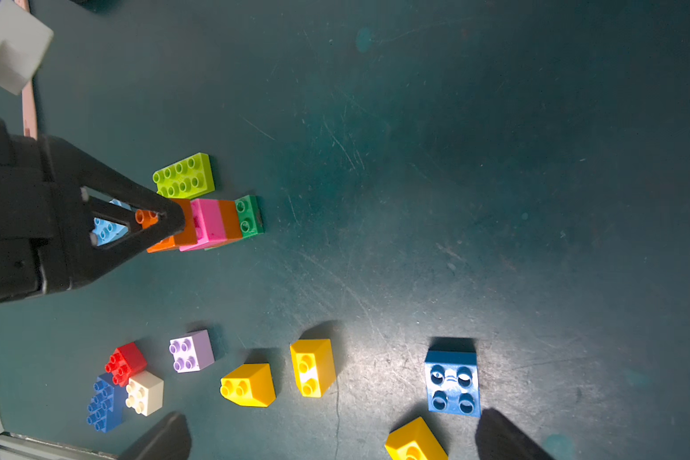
Q1. In top-left-origin pixel coordinates, is the y of the lilac brick seen at (191,349) minus the y of the yellow brick seen at (418,455) positive or negative?
A1. negative

Q2. Suppose the image is cut in two down the middle and only the right piece is saved. Is the lilac brick seen at (191,349) in the saved piece?
A2. no

Q3. Taking error as where the robot ended minus where it should be, in image x increasing rightward: if it should be at the yellow brick seen at (418,455) but ended at the lilac brick seen at (191,349), is the error positive or negative?
A3. negative

Q4. Is it correct to say that the yellow brick seen at (418,455) sits farther from the camera than the lilac brick seen at (191,349)?
A4. no

Q5. Suppose the yellow brick seen at (418,455) were carried across to the other side of the gripper. Would the gripper then be to the right of it, as the camera sees it?
A5. yes

Q6. Which would a tape measure from the camera show a smaller reading for, the yellow brick seen at (418,455) or the lilac brick seen at (191,349)?
A6. the yellow brick

